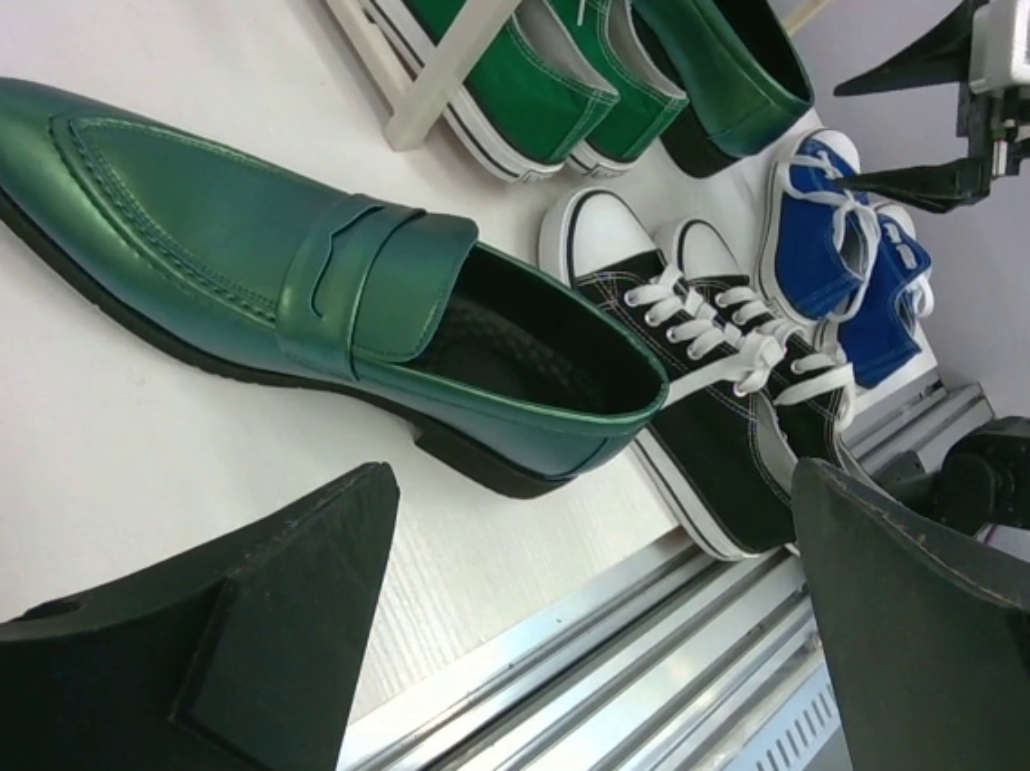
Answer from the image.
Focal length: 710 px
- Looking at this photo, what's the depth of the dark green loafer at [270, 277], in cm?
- Roughly 27.2cm
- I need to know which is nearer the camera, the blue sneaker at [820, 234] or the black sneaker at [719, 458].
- The black sneaker
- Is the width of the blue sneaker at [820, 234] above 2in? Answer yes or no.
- Yes
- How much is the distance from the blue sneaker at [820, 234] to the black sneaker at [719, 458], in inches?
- Roughly 9.4in
